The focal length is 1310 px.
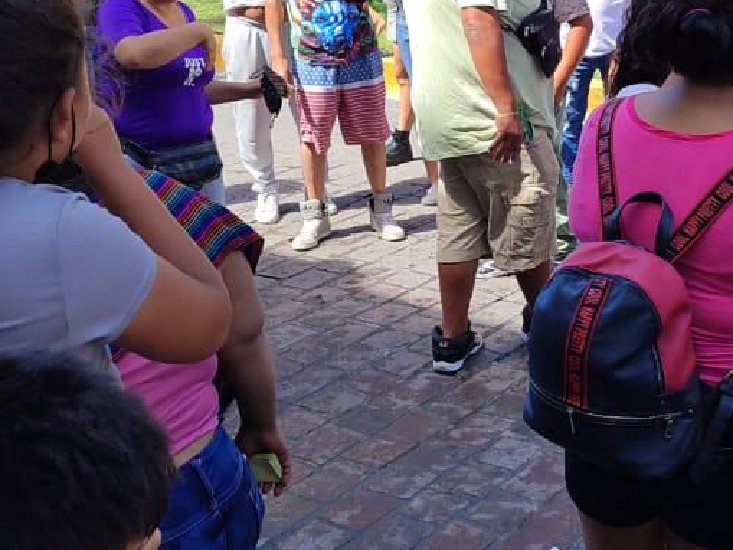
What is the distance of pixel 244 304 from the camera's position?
2.42m

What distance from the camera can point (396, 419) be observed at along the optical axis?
15.9 ft

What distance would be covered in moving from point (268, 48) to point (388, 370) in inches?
84.0

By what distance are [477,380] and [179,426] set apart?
2914 mm

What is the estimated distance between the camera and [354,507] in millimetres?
4264

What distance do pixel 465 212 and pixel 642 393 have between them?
2.78 m

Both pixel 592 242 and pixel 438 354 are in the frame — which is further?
pixel 438 354

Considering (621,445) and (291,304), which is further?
(291,304)

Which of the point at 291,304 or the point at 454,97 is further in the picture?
the point at 291,304

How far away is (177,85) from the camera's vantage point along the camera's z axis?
5084mm

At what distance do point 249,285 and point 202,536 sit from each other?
438 millimetres

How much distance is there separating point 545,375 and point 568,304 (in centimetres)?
15

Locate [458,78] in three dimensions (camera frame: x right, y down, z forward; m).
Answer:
(0.35, -0.74, 4.89)

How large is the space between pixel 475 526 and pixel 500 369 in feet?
3.84

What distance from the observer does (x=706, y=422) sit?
243 cm

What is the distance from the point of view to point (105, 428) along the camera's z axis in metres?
1.50

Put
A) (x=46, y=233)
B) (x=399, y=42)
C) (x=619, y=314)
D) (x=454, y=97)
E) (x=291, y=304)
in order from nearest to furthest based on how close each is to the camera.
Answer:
1. (x=46, y=233)
2. (x=619, y=314)
3. (x=454, y=97)
4. (x=291, y=304)
5. (x=399, y=42)

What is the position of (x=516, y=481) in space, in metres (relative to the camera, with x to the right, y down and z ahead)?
(0.49, 0.68, 4.33)

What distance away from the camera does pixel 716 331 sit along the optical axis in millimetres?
2469

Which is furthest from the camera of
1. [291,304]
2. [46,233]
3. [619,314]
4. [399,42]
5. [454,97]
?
[399,42]

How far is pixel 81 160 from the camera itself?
6.89 ft

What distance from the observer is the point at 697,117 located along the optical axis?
8.14 ft

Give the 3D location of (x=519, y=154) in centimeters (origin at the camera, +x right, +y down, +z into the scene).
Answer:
(58, -46, 495)
